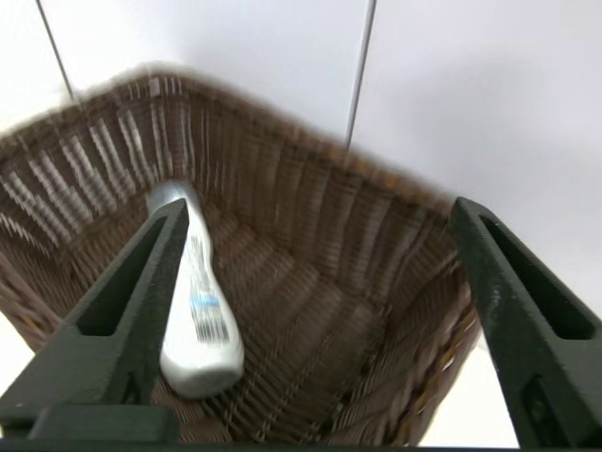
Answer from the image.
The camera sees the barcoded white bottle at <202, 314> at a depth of 23.3 cm.
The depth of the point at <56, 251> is 29.4 cm.
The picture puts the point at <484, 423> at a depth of 26.8 cm.
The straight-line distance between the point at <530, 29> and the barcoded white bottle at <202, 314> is 21.4 cm.
